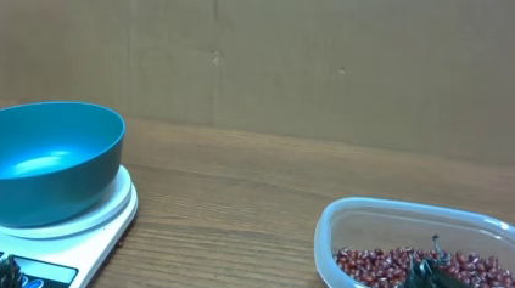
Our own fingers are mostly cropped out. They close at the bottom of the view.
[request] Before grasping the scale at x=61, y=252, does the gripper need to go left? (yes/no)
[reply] Yes.
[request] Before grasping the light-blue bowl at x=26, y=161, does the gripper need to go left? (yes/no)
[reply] Yes.
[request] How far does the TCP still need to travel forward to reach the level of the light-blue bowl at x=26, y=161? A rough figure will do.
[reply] About 0.31 meters.
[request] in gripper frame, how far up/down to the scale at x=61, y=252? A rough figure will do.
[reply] Down 0.16 meters.
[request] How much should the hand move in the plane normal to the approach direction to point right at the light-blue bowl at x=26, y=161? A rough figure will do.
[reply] Left 0.21 meters and down 0.13 meters.
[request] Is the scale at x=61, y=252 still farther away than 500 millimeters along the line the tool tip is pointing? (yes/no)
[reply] No.
